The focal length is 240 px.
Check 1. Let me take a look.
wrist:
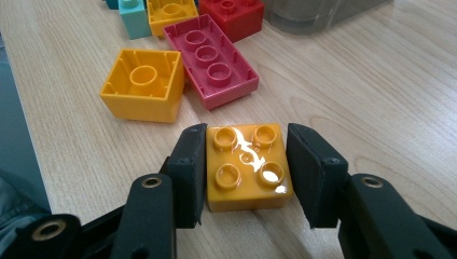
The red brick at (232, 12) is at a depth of 14.4 cm.
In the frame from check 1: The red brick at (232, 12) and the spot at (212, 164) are 10.3 cm apart.
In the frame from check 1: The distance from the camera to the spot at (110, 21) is 17.0 cm.
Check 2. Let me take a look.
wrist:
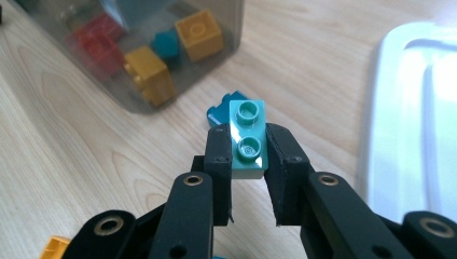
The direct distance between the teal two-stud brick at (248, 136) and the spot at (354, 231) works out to 5.1 cm.
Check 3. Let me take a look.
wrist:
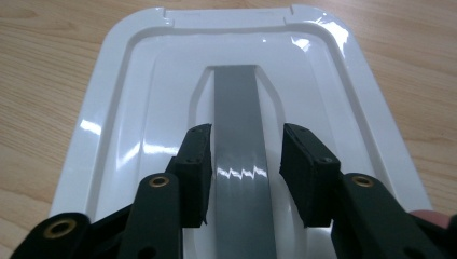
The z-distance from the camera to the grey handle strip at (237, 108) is 11.4 cm.
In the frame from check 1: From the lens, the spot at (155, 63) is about 12.3 cm away.
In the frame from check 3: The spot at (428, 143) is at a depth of 13.3 cm.
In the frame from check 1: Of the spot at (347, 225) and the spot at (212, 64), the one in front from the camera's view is the spot at (347, 225).
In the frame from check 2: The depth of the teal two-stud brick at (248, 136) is 9.4 cm.
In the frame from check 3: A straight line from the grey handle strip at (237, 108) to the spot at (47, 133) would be 11.1 cm long.
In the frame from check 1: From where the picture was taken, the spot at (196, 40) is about 14.6 cm away.
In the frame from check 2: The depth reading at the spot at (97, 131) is 18.8 cm.
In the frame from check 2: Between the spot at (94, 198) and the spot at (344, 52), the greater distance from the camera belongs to the spot at (344, 52).
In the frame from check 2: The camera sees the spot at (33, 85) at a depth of 22.0 cm.
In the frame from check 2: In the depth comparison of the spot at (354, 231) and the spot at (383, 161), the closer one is the spot at (354, 231).
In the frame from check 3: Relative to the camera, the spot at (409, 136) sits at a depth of 13.5 cm.
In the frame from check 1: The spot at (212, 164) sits 8.5 cm from the camera.
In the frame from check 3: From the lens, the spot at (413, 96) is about 14.9 cm away.
